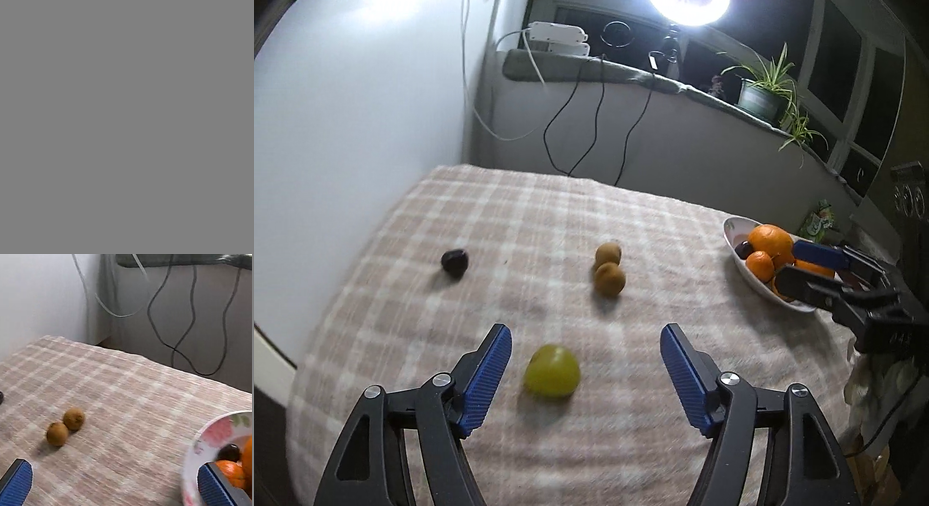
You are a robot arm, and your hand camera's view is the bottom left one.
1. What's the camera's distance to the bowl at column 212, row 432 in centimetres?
21.1
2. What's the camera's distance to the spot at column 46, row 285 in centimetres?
48.7
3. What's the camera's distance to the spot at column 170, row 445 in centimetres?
23.8
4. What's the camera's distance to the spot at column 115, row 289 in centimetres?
66.7
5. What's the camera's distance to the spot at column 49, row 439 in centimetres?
23.5
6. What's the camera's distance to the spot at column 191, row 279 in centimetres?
50.8
